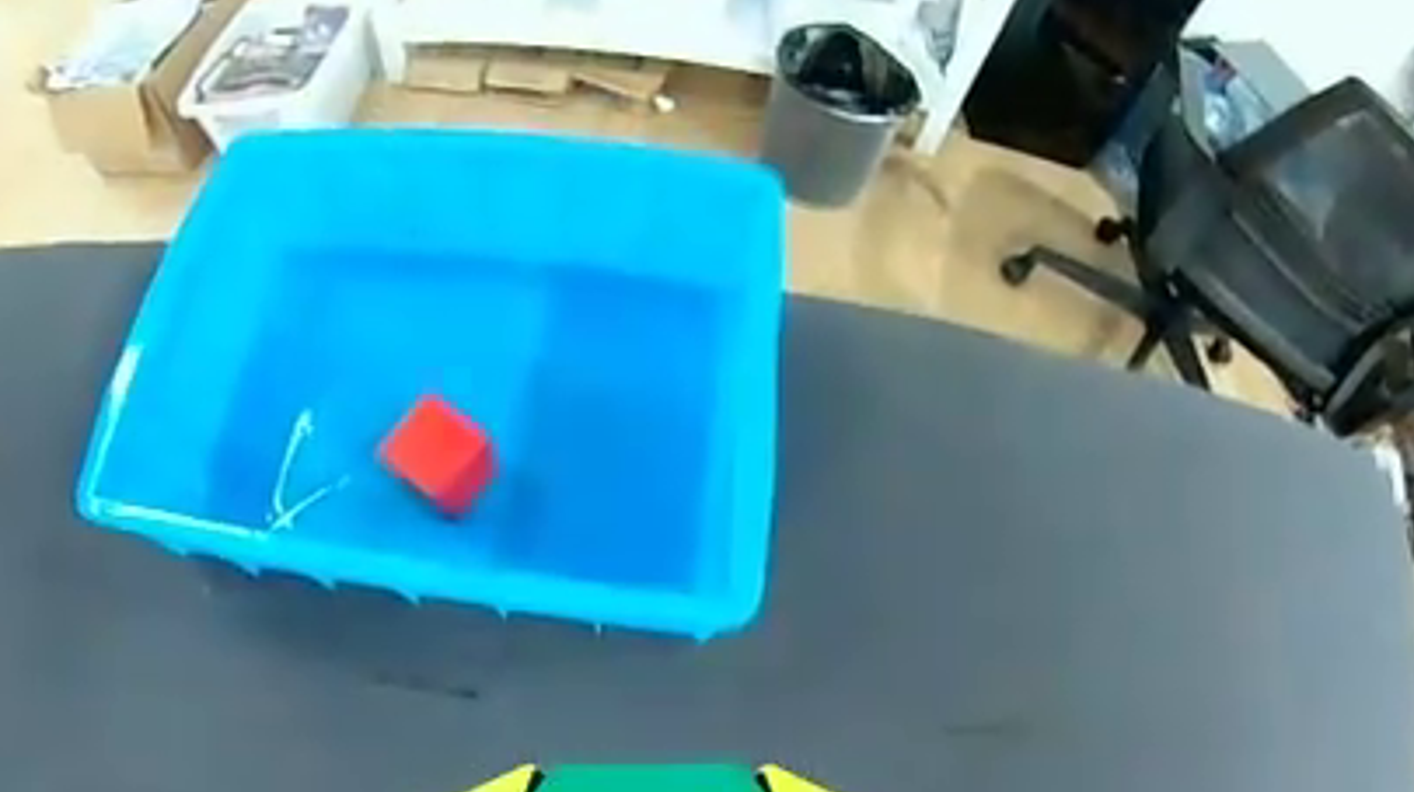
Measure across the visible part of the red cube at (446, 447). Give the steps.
Actual span ≈ 3.1 cm
Endpoints: (414, 489), (471, 418)
Span in pixels = sqrt((471 - 414)^2 + (489 - 418)^2) = 91 px
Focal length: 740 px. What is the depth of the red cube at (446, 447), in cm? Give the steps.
Distance = focal length * actual span / span in pixels = 740 * 3.1 / 91 = 25.2 cm
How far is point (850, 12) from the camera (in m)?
1.057
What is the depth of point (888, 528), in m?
0.286
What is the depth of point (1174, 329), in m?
1.077
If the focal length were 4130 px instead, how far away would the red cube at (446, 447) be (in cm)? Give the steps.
Distance = focal length * actual span / span in pixels = 4130 * 3.1 / 91 = 140.7 cm
